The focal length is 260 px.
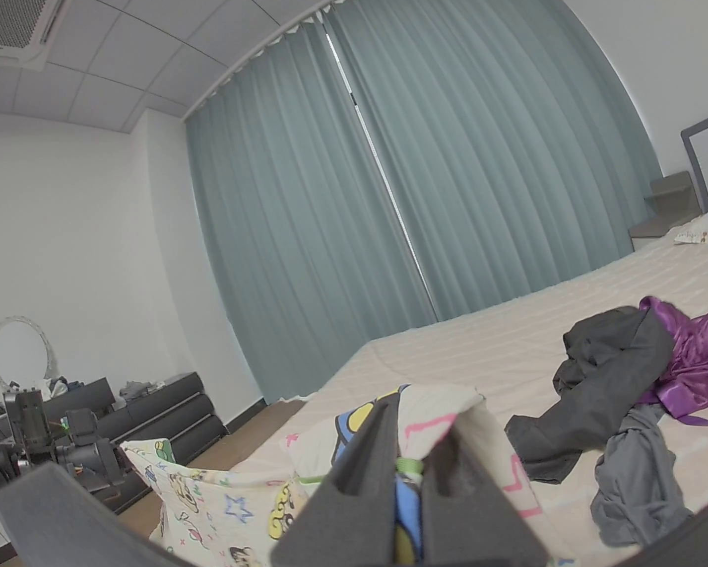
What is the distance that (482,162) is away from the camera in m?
1.20

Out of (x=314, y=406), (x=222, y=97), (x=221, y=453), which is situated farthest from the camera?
(x=222, y=97)

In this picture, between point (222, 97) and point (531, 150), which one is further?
point (222, 97)

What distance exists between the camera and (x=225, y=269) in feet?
7.00

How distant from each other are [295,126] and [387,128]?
0.69 m

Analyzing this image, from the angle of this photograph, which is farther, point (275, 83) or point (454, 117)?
point (275, 83)

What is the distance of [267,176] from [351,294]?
1.09m

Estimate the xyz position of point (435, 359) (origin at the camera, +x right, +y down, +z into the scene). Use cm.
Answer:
(26.3, 25.3, 80.3)

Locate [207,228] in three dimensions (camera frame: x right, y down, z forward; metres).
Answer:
(-1.336, -0.471, 2.168)

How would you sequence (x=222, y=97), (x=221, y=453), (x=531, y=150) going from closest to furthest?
(x=531, y=150) < (x=221, y=453) < (x=222, y=97)

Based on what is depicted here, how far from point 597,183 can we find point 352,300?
64.93 inches

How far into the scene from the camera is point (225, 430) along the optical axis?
5.925 feet

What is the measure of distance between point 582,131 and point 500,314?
1.18m

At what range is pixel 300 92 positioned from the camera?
1.59 metres

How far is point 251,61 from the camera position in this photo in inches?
69.12

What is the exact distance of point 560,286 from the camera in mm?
866

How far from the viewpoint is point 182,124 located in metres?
2.17

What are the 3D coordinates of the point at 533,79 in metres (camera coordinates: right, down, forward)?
(0.990, -1.176, 0.972)

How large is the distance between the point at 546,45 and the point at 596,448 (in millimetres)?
1955

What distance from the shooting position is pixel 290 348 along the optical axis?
6.651ft

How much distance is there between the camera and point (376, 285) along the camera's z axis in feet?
5.17

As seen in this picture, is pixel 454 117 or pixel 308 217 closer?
pixel 454 117

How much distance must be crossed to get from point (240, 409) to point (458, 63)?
116.51 inches
